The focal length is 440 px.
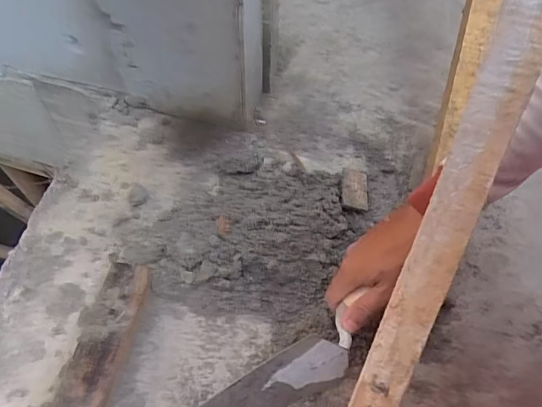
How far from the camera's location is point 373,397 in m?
0.34

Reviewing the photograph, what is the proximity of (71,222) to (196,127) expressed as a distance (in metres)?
0.23

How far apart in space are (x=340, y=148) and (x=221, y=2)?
0.28 m

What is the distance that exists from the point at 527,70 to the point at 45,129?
0.81m

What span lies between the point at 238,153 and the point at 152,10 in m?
0.22

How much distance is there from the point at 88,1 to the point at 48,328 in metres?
0.41

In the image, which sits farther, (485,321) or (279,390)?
(485,321)

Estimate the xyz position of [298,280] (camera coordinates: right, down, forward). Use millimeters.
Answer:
(34, 96, 549)

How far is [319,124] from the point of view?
2.304 feet

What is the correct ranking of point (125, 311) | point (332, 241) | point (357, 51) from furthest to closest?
1. point (357, 51)
2. point (332, 241)
3. point (125, 311)

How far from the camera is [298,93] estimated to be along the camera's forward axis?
737mm

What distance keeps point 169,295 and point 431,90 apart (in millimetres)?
535

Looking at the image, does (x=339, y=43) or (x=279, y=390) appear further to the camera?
(x=339, y=43)

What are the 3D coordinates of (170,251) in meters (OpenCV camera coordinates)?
(-0.128, 0.061, 0.560)

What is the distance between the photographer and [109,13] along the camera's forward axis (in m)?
0.57

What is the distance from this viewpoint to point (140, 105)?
702 mm

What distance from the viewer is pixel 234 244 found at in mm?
548

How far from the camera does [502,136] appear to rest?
0.29 metres

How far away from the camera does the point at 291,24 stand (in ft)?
2.70

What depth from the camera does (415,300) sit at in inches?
12.76

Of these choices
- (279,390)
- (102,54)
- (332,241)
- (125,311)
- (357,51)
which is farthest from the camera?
(357,51)

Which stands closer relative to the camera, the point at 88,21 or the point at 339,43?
the point at 88,21

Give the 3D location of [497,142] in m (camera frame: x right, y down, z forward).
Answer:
(0.151, -0.040, 0.293)
